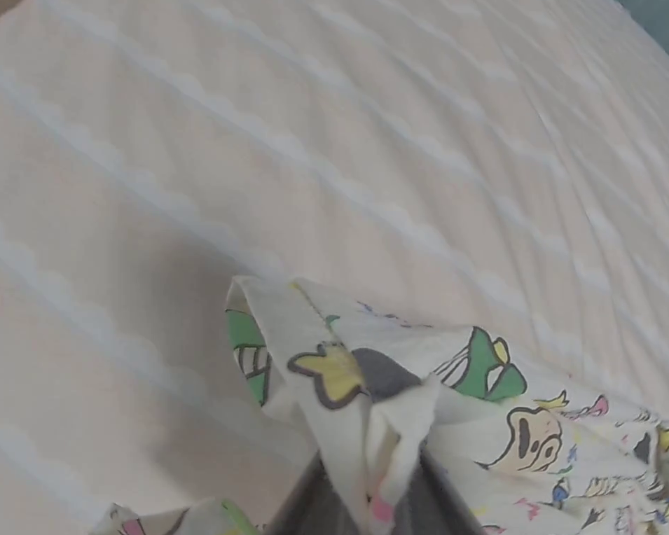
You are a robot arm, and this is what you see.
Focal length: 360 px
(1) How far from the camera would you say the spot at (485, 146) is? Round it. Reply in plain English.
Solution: Seen from the camera, the spot at (485, 146) lies at a depth of 29 centimetres.
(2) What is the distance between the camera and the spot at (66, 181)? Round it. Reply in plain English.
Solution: The spot at (66, 181) lies at roughly 19 centimetres from the camera.
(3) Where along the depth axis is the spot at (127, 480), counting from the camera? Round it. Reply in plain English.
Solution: From where the picture was taken, the spot at (127, 480) is about 16 centimetres away.
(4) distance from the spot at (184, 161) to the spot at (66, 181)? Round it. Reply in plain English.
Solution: The vector from the spot at (184, 161) to the spot at (66, 181) has a length of 7 centimetres.
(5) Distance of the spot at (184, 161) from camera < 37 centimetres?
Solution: Yes.
